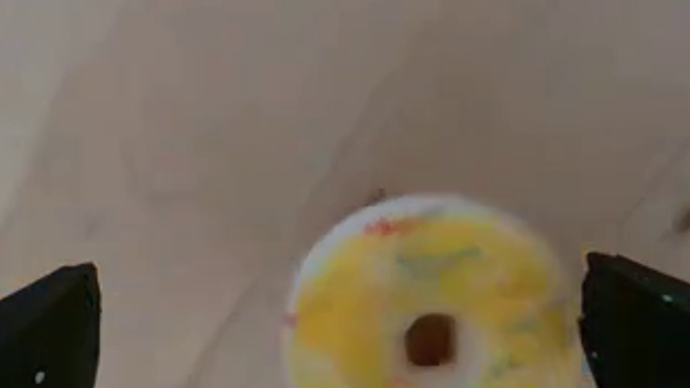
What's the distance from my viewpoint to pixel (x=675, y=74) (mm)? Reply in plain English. Pixel (x=675, y=74) sits 131 millimetres from the camera.
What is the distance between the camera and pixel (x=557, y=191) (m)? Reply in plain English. The camera is separated from pixel (x=557, y=191) by 0.139 metres.
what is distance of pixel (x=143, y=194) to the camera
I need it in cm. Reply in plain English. Looking through the camera, pixel (x=143, y=194) is about 14.7 centimetres away.
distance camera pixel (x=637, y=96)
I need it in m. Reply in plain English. In this image, the depth of pixel (x=637, y=96) is roughly 0.133 metres.
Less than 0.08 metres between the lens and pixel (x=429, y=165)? no
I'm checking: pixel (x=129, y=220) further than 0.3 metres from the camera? no
